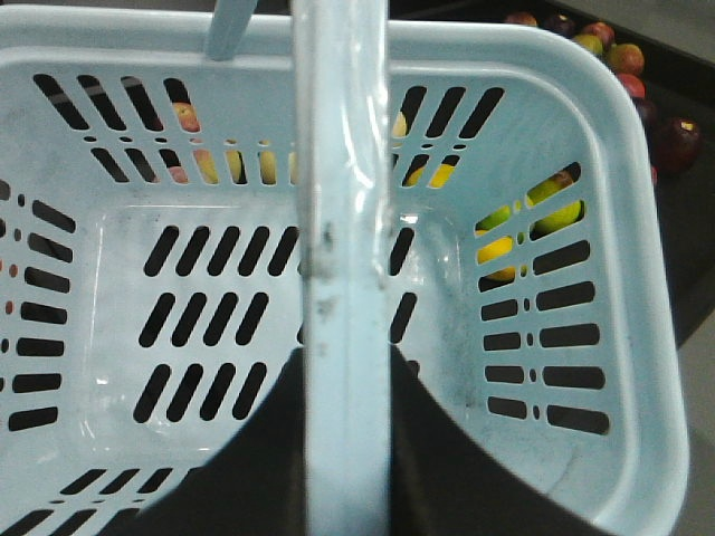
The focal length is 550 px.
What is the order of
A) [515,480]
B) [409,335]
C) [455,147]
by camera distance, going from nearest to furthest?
[515,480] → [455,147] → [409,335]

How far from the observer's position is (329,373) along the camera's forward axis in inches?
3.26

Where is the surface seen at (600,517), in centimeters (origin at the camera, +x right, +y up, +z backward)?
(8.6, -9.1, -18.6)

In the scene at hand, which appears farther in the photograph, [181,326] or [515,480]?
[181,326]

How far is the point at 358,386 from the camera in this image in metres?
0.083

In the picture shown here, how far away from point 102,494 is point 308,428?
23.3 centimetres

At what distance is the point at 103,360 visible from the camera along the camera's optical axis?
1.034 feet

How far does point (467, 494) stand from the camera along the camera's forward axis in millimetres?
66

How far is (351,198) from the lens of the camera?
3.38 inches

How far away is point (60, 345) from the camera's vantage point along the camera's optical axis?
0.984 ft

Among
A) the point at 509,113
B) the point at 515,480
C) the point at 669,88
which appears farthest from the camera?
the point at 669,88

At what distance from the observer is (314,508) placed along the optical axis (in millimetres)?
77

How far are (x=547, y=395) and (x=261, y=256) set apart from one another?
0.179 meters

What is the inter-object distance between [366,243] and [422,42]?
0.488ft

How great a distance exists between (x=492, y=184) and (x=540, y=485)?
5.77 inches

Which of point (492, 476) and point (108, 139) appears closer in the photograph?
point (492, 476)

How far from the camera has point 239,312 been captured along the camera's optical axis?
1.083 feet

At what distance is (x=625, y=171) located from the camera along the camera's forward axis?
0.681 ft

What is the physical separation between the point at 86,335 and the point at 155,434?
0.068m

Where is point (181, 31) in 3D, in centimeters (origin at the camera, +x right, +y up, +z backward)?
(-5.8, 7.7, -20.1)

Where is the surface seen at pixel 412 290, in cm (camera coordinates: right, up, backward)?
(4.3, -2.8, -34.2)

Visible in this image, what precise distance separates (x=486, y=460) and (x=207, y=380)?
0.875 ft

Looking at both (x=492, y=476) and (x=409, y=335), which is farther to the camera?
(x=409, y=335)
